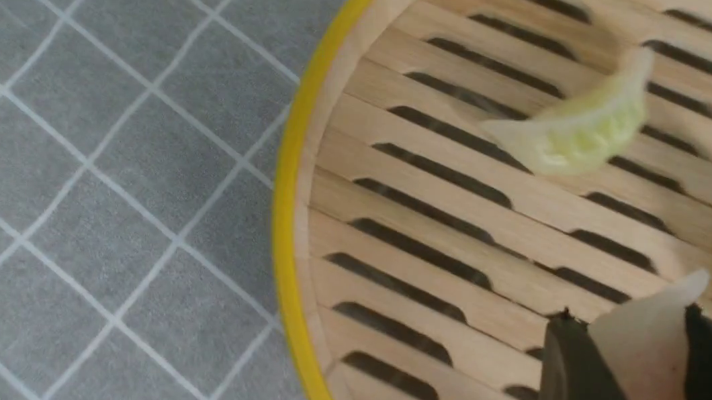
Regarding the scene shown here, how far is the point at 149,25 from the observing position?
0.829 feet

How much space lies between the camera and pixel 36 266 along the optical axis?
0.796ft

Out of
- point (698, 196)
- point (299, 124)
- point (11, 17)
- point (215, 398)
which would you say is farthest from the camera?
point (11, 17)

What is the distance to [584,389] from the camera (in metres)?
0.086

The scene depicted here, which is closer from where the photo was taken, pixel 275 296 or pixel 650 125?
pixel 650 125

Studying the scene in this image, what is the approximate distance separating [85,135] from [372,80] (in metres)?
0.121

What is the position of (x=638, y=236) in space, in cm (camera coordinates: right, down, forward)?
(9.1, 1.2, 19.1)

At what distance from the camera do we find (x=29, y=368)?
23.7 centimetres

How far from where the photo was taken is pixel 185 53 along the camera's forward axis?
0.816 feet

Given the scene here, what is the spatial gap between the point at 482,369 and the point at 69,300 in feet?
0.517

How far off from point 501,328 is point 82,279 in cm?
15.8

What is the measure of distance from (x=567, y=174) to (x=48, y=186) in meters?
0.196

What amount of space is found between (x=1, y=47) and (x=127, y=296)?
117mm

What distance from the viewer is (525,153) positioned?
0.194 metres

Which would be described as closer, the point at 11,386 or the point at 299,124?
the point at 299,124

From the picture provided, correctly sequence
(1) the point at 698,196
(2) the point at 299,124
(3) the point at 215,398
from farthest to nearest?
(3) the point at 215,398 → (1) the point at 698,196 → (2) the point at 299,124

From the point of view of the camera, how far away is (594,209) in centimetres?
19.5

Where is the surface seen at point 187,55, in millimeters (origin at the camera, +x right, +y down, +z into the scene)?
(-67, -57, 249)

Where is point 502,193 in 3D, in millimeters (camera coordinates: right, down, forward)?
(49, -2, 200)

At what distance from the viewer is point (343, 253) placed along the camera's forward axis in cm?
20.0

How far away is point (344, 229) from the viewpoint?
7.91 inches

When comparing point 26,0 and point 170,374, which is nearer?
point 170,374
